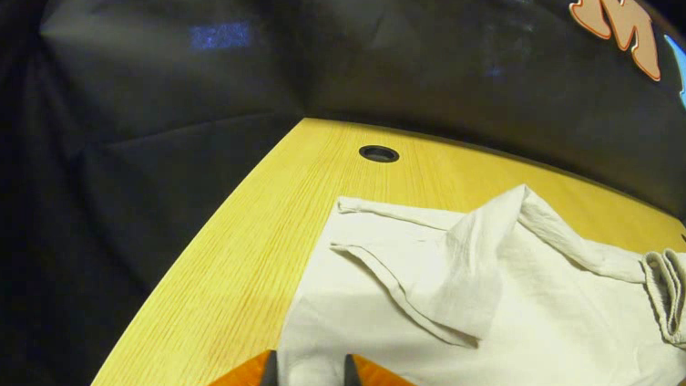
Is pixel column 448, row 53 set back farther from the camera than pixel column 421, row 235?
Yes

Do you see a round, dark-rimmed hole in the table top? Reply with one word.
Yes

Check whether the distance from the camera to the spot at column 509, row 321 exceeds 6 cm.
Yes

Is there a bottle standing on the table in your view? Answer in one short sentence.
No, I don't see a bottle on the table.

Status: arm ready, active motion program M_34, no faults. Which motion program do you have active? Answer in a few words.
Motion program M_34

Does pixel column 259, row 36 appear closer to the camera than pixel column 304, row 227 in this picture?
No

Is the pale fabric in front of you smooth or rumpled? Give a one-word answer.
Rumpled

